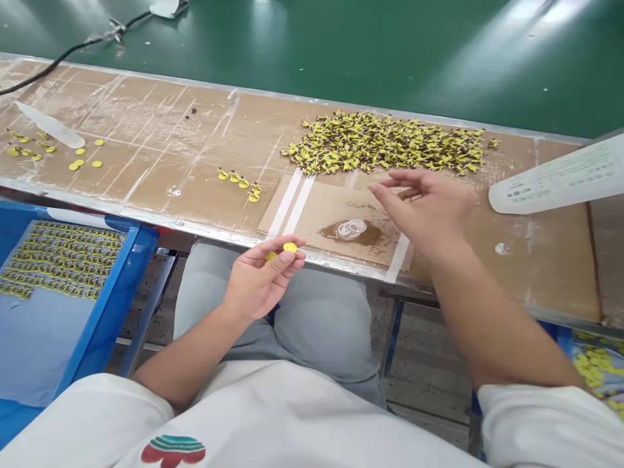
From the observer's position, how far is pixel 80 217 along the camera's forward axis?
363 millimetres

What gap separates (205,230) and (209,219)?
0.99 inches

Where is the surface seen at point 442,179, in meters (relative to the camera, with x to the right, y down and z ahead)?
(0.136, -0.080, 0.266)

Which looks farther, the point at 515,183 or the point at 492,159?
the point at 492,159

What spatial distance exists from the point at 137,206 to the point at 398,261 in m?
0.450

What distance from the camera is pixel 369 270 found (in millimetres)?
343

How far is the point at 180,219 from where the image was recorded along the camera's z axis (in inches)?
12.04

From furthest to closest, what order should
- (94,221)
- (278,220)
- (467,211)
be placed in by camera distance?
(94,221), (278,220), (467,211)

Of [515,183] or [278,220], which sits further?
[515,183]

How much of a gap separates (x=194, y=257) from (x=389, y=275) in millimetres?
351

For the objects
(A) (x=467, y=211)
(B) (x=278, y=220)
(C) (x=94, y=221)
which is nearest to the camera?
(A) (x=467, y=211)

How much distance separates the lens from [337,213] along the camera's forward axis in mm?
358

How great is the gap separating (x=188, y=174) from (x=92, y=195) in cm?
18.4

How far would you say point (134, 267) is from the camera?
1.437 feet

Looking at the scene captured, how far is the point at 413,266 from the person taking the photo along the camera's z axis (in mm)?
357

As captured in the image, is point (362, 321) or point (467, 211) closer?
point (467, 211)

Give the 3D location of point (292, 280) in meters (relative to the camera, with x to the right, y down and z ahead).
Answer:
(-0.042, 0.124, 0.417)

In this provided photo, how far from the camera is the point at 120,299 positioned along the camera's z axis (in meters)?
0.390

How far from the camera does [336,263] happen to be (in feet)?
1.109

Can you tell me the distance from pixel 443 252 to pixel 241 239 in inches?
10.20

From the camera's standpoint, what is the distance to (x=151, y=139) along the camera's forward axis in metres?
0.335

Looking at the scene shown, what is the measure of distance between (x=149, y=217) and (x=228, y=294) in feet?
0.781

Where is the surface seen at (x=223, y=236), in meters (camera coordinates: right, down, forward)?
(-0.144, 0.005, 0.311)
